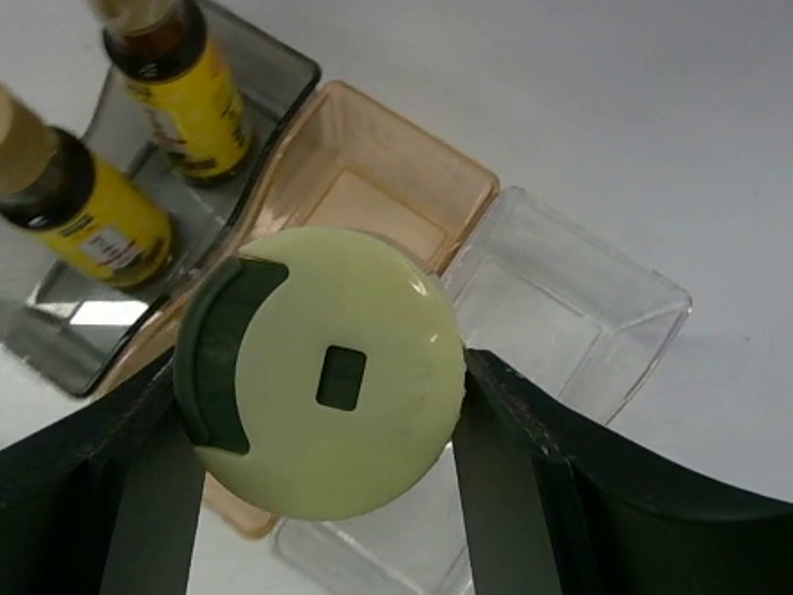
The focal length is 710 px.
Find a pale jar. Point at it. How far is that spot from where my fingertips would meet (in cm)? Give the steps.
Where the fingertips would meet: at (329, 363), depth ≈ 14.9 cm
Pale jar: at (321, 357), depth ≈ 11.1 cm
Ahead = object depth − fingertip depth = 11.1 − 14.9 = -3.8 cm
Right of the fingertips ≈ -0.1 cm
Down from the fingertips ≈ -0.6 cm
Total distance = √(ahead² + right² + down²) = √((-3.8)² + (-0.1)² + (-0.6)²) = 3.8 cm
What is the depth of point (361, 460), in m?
0.109
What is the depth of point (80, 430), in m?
0.096
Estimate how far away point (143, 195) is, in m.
0.283
